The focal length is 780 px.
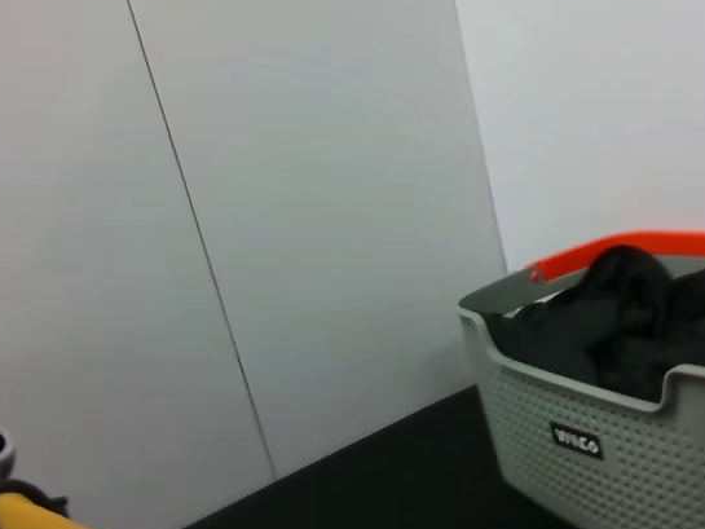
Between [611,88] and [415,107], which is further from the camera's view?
[415,107]

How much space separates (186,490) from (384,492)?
0.23 m

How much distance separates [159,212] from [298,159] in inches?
6.82

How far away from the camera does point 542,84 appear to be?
2.991 feet

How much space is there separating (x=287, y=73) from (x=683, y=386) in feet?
1.84

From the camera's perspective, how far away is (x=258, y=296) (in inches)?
35.42

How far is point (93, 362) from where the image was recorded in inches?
32.24

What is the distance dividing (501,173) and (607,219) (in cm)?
17.0

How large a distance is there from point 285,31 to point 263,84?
0.07 metres

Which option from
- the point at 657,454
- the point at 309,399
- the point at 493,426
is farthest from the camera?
the point at 309,399

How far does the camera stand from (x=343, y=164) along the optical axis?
36.89 inches

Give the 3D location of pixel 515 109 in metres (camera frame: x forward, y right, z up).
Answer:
(0.959, 0.198, 0.188)

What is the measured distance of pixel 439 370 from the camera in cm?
102.8

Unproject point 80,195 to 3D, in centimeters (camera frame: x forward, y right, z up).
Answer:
(79.9, -27.7, 7.0)

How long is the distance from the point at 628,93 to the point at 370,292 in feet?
1.21

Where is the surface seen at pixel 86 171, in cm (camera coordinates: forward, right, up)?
(79.9, -27.2, 9.5)

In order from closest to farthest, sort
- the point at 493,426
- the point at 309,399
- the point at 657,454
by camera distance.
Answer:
the point at 657,454
the point at 493,426
the point at 309,399

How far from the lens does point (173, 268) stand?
850 millimetres

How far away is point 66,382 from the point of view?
808 mm

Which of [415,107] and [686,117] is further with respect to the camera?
[415,107]

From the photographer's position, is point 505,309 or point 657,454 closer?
point 657,454

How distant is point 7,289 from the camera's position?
0.77 meters

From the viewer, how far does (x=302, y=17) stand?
0.90m
